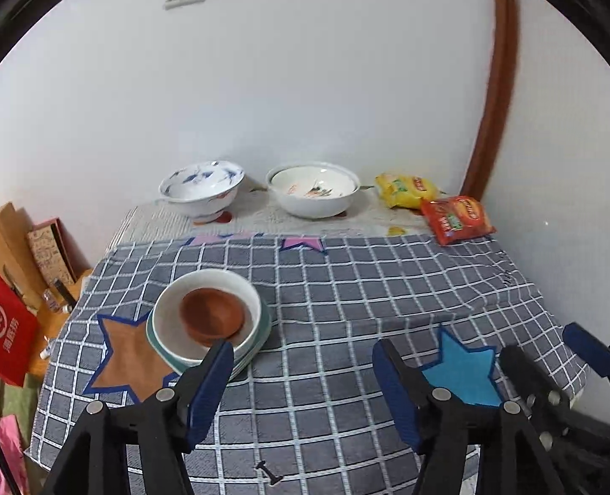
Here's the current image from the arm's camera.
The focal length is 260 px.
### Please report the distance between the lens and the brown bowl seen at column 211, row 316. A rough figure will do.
about 27 cm

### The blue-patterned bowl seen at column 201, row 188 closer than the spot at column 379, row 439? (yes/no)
no

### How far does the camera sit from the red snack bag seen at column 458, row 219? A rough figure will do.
about 49 cm

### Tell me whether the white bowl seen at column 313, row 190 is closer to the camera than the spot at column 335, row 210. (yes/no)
no

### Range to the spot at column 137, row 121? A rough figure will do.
about 46 cm

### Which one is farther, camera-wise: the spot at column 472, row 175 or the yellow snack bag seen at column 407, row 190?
the spot at column 472, row 175

